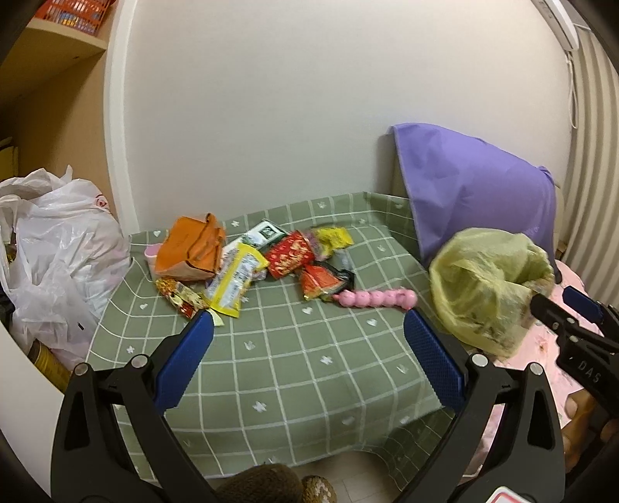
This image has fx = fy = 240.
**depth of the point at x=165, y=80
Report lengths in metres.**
about 0.319 m

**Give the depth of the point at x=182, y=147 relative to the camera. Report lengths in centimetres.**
about 40.7 cm

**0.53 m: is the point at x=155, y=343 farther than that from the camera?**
no

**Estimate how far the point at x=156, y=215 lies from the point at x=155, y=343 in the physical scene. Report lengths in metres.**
about 0.297 m

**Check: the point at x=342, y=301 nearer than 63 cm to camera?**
yes

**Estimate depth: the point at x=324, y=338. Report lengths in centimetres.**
about 33.8 cm

